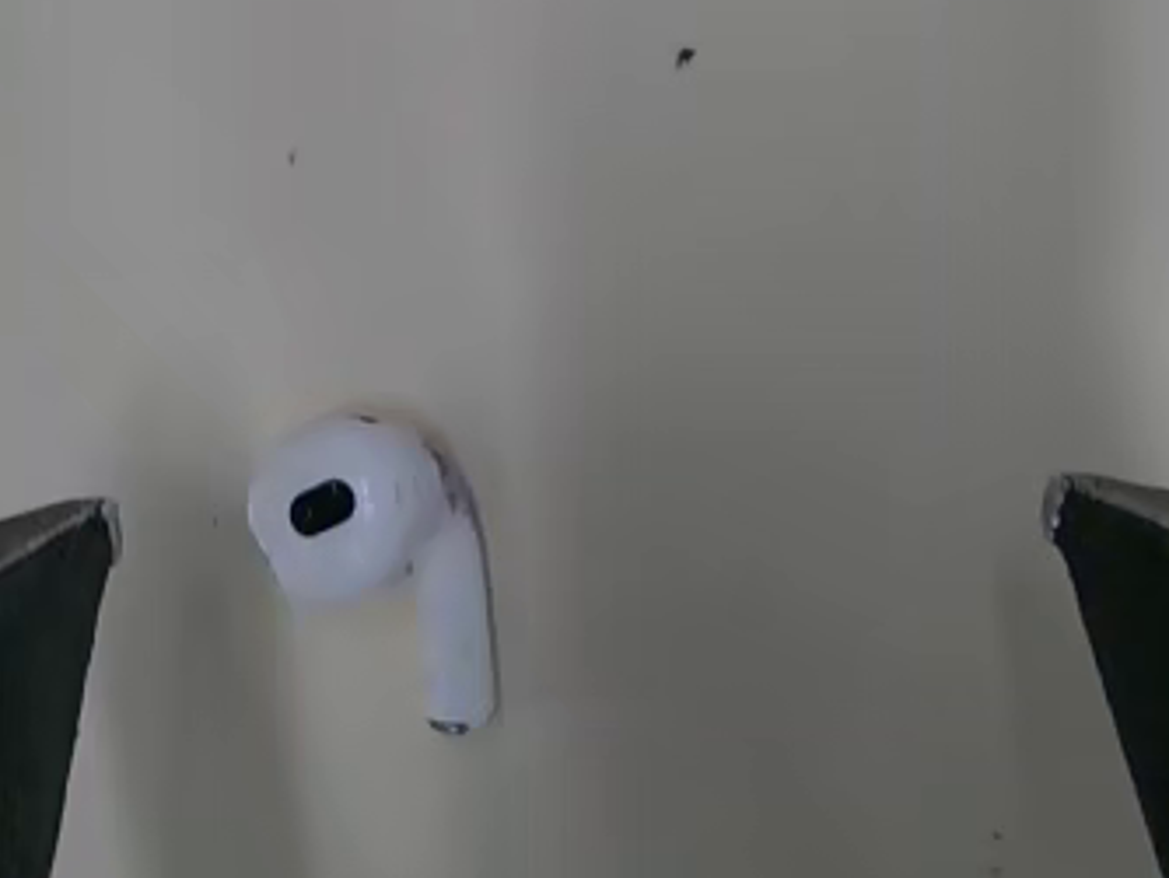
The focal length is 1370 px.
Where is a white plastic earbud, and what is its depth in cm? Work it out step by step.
Position in the image: (351, 505)
Opposite edges: (276, 446), (492, 641)
Size in the image = √((492 - 276)² + (641 - 446)²) = 291 px
Actual size ≈ 2.5 cm
Depth = focal length · actual size / size in the image = 1370 · 2.5 / 291 = 11.8 cm
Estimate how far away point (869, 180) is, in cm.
11.1
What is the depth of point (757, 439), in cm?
11.5
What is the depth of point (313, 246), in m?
0.119
